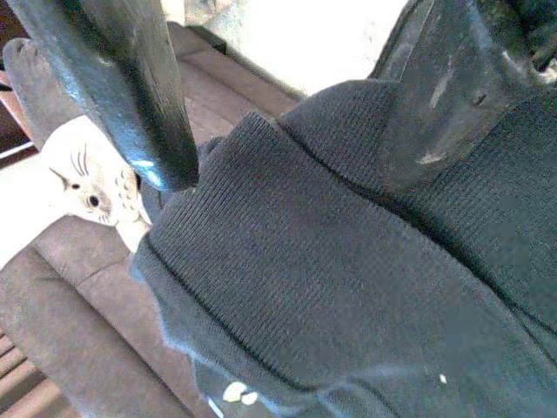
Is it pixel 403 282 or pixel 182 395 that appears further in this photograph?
pixel 182 395

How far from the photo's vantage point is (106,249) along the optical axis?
1.023 metres

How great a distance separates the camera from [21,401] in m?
1.030

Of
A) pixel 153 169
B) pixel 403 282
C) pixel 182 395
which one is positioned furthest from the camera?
pixel 182 395

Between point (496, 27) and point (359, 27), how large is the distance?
86.0cm

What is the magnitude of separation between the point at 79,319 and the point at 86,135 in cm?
54.1

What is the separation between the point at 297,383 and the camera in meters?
0.115

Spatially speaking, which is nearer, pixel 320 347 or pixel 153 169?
pixel 153 169

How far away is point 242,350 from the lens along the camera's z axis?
11.3 cm

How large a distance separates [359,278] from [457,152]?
0.046 m

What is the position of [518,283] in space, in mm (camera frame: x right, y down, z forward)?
(68, 20, 97)

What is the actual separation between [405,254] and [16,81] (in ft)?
3.237

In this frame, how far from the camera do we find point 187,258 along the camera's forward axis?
0.381 feet

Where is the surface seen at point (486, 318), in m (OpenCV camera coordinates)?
(0.061, 0.031, 0.100)

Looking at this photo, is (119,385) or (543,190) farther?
(119,385)

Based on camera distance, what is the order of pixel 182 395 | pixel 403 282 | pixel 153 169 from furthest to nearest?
pixel 182 395 → pixel 403 282 → pixel 153 169

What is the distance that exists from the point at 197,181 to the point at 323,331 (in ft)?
0.206

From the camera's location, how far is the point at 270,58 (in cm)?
98.3

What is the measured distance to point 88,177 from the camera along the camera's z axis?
819 mm

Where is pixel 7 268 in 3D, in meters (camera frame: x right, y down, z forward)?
(-0.820, 0.169, 1.031)

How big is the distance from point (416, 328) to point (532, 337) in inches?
1.25

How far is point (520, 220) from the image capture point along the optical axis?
9.5cm

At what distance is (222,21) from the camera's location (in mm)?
987
